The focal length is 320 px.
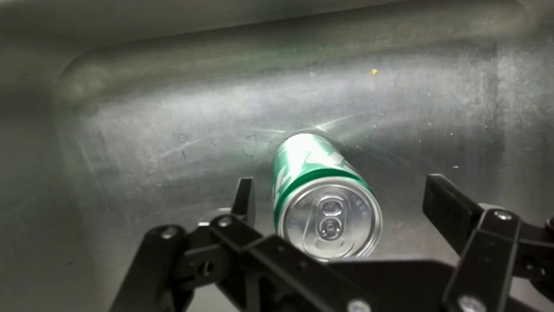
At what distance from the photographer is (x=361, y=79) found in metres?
0.242

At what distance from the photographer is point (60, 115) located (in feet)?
0.726

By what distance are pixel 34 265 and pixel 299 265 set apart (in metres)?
0.184

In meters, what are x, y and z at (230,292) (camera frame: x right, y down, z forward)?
(-0.017, 0.047, 0.111)

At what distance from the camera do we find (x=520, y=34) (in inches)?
8.87

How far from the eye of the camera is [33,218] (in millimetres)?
191

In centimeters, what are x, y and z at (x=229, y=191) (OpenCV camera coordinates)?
(-4.1, 2.8, 25.9)

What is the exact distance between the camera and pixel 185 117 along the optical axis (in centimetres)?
24.3

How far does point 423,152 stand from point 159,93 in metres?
0.212

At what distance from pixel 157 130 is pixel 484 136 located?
0.847ft

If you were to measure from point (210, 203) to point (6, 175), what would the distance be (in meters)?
0.130

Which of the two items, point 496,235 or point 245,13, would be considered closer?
point 496,235

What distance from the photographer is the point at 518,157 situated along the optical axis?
0.833 ft

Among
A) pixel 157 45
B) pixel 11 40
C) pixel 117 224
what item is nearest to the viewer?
pixel 11 40

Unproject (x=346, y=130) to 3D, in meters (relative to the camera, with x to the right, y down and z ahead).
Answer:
(0.054, -0.021, 0.251)

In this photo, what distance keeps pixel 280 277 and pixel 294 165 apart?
0.115 metres

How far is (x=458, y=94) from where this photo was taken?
24.6 cm

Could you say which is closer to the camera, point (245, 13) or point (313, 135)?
point (245, 13)

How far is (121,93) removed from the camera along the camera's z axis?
0.769 feet

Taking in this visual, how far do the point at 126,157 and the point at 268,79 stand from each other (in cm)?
12.6

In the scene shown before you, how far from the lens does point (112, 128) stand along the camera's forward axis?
0.241 metres

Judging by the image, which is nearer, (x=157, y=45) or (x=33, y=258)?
(x=33, y=258)

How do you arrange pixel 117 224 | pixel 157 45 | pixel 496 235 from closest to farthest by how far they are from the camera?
pixel 496 235 → pixel 157 45 → pixel 117 224
